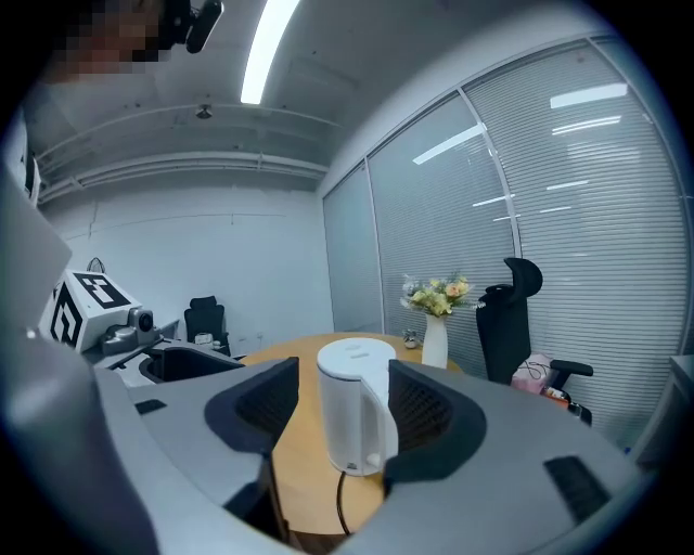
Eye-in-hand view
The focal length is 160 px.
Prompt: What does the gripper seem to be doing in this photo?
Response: It seems to be reaching around an appliance on the table to grasp it.

Prompt: What distance is there between the kettle at <355, 418> and the spot at pixel <258, 192>? Measure in m. Number only.
Response: 2.76

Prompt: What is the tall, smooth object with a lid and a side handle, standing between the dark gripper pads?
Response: It is an electric kettle.

Prompt: Judge whether the spot at pixel <258, 192> lies more than 4.3 meters away from the camera. (yes/no)
Response: No

Prompt: Quick one: depth of the kettle at <355, 418>? Measure in m. Number only.
Response: 0.19

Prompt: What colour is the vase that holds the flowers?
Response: The vase is white.

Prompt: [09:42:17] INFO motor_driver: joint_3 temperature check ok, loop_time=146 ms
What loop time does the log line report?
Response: 146 ms

